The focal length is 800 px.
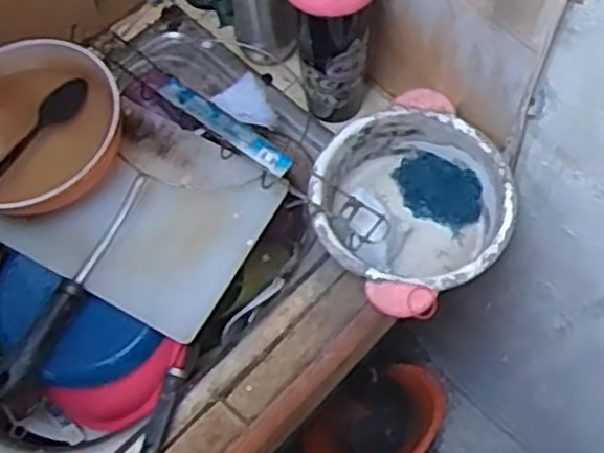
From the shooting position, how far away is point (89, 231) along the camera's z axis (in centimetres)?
84.8

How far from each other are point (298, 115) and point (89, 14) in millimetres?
276

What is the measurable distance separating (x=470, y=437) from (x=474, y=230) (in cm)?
73.3

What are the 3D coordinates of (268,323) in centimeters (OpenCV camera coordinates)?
(-3.3, 10.1, 85.2)

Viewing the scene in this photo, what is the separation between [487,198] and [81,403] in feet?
1.550

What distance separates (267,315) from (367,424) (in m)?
0.623

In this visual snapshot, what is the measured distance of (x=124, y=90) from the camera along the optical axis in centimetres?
87.6

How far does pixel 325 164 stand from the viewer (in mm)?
821

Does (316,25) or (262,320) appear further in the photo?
(262,320)

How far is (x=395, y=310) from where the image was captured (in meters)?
0.742

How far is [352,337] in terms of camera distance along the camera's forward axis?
0.828 metres

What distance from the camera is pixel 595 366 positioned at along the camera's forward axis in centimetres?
102.4

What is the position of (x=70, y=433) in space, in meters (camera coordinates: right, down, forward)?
(-0.256, 0.230, 0.936)

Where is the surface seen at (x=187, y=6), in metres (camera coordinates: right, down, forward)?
(-0.146, -0.285, 1.032)

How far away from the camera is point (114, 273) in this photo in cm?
83.5

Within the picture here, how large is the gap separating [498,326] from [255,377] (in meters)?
0.474

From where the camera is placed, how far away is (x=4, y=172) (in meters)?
0.840

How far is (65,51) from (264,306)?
1.162ft

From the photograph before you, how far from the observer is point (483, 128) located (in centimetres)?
83.3
